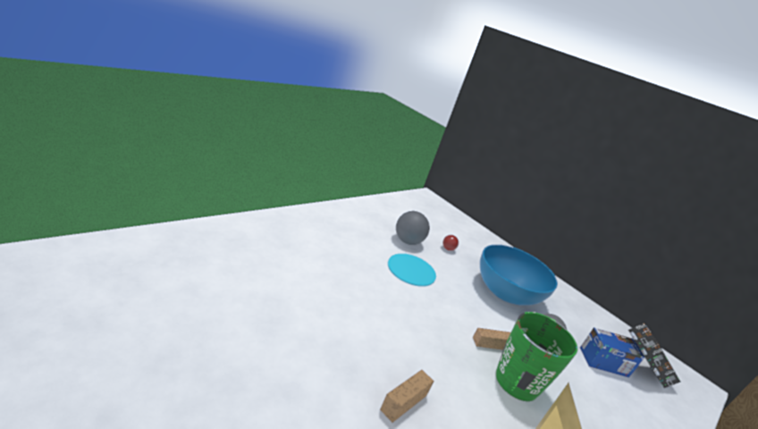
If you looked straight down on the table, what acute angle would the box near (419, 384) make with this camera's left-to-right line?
46 deg
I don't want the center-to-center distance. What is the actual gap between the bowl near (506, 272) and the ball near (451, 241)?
6.7 centimetres
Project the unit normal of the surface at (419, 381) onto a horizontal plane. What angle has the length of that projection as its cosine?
90 deg
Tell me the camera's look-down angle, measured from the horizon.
27 deg
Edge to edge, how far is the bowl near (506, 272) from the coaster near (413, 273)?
8.5 centimetres
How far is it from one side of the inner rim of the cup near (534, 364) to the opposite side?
8.2 centimetres
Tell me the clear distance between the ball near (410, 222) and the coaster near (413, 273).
2.6 centimetres
